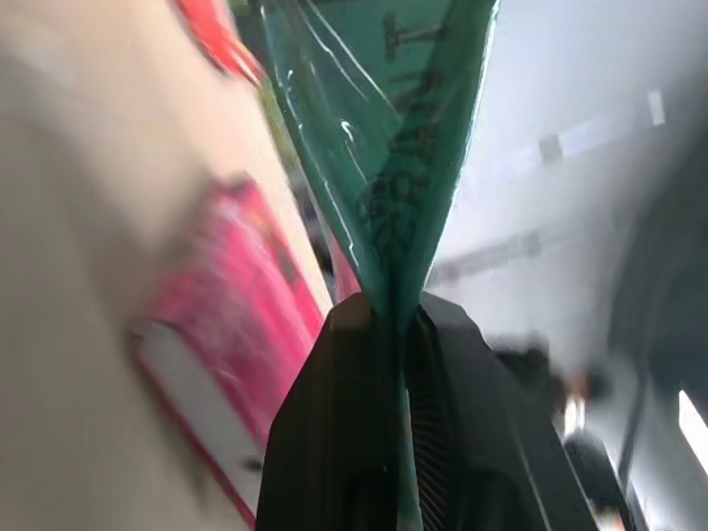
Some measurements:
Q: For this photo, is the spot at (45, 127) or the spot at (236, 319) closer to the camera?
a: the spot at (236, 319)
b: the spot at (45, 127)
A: b
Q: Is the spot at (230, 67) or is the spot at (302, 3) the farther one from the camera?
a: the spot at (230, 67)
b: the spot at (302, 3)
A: a
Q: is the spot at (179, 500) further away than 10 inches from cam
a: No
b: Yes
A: a
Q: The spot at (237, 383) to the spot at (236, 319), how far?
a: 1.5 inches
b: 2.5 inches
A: a
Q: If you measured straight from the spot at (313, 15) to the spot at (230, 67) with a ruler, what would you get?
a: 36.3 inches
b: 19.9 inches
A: b
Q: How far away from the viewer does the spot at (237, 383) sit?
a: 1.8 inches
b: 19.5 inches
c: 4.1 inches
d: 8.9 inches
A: d
